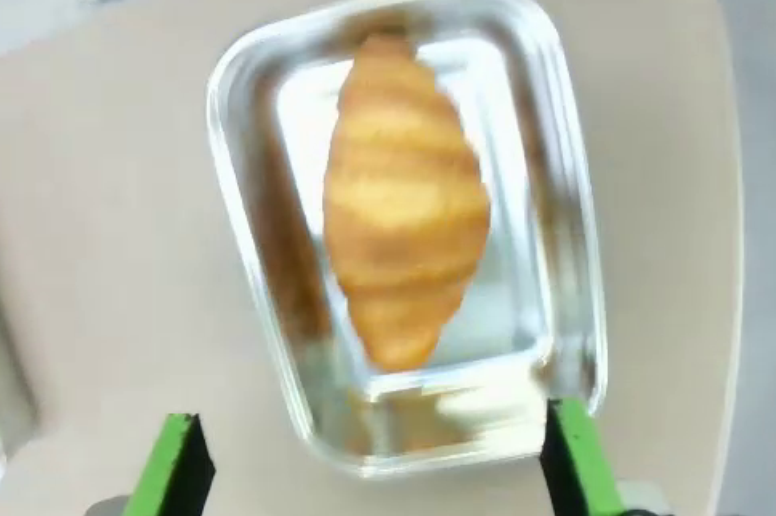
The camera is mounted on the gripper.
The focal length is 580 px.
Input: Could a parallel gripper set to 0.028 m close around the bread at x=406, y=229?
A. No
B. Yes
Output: A. No
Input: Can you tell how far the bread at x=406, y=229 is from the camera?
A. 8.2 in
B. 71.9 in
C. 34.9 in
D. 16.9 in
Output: A. 8.2 in
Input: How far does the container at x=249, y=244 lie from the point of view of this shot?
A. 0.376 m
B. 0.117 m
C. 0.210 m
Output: C. 0.210 m
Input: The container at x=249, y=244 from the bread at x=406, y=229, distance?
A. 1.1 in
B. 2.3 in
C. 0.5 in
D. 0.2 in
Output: B. 2.3 in
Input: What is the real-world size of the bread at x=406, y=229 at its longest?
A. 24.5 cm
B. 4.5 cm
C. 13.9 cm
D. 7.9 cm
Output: C. 13.9 cm
